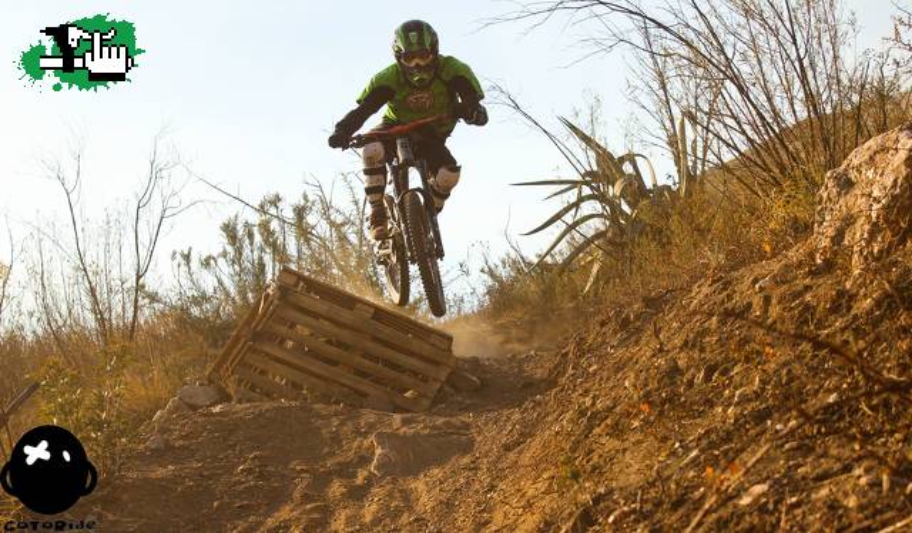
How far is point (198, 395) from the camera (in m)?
8.609
